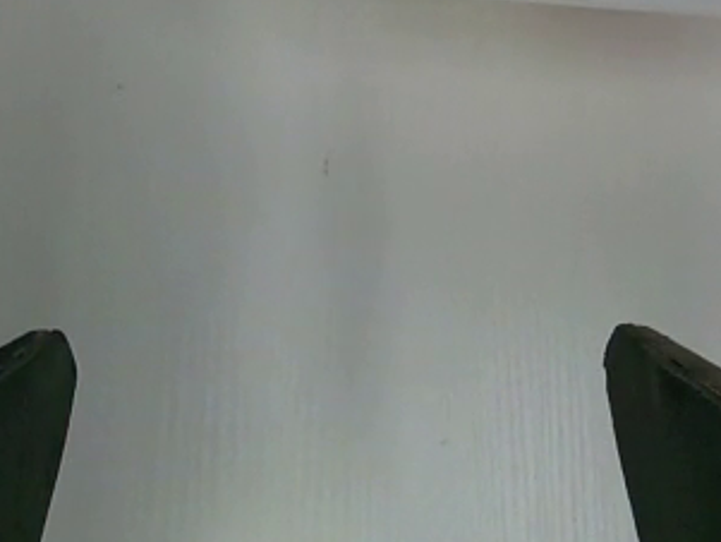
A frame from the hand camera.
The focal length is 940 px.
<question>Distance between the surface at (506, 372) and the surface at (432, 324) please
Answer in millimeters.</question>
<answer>About 36 millimeters, straight-line.</answer>
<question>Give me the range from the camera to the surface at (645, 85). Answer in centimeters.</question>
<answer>It's about 39.9 centimeters away.</answer>
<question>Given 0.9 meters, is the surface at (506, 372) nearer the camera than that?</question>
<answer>Yes</answer>
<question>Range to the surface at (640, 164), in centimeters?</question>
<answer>Its depth is about 39.5 centimeters.</answer>
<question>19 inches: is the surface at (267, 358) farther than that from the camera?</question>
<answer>No</answer>
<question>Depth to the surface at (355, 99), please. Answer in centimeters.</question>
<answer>That's 37.2 centimeters.</answer>
